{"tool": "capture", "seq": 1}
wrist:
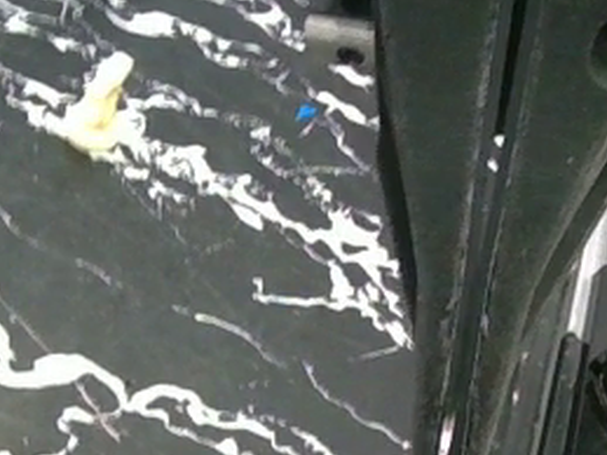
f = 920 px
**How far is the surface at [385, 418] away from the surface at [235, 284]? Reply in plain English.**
Approximately 4 in.

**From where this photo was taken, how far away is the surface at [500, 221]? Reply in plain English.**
Roughly 6 in from the viewpoint.

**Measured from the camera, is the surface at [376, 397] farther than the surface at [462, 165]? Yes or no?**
yes

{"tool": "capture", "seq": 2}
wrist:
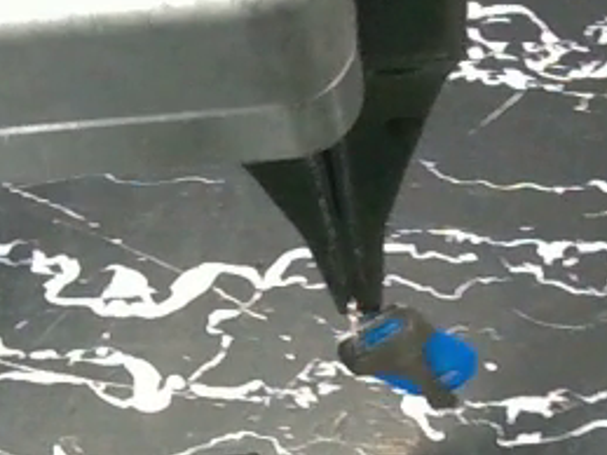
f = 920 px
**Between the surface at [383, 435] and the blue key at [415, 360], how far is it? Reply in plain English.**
Around 3 in, point to point.

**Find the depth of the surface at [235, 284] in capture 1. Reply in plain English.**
Estimated at 17 in.

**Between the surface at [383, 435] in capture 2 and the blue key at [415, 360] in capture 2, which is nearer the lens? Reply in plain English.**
the blue key at [415, 360] in capture 2

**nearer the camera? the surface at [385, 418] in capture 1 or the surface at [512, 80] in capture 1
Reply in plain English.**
The surface at [512, 80] in capture 1 is in front.

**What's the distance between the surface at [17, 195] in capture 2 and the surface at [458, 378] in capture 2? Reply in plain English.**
9 in

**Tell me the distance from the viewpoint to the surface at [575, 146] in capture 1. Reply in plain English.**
Somewhere near 5 in.

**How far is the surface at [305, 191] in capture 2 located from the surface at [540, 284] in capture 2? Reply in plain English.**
It comes to 7 in.

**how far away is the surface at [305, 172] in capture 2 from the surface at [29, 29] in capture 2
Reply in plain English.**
My estimate is 4 in.

